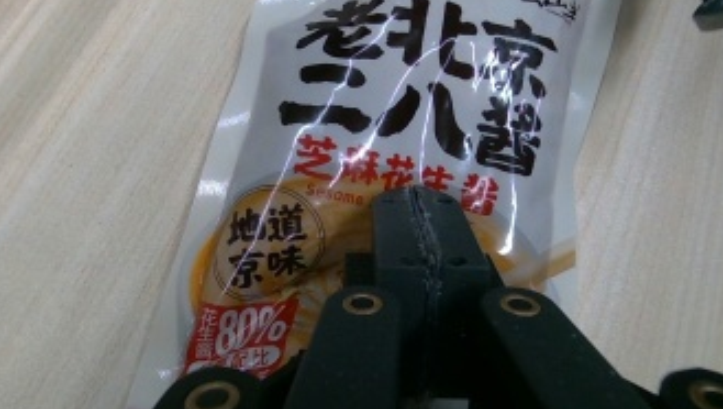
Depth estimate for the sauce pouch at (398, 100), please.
It's 0.102 metres away.

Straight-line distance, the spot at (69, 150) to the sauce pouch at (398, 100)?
Straight line: 0.079 metres.

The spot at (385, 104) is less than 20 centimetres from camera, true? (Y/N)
Y

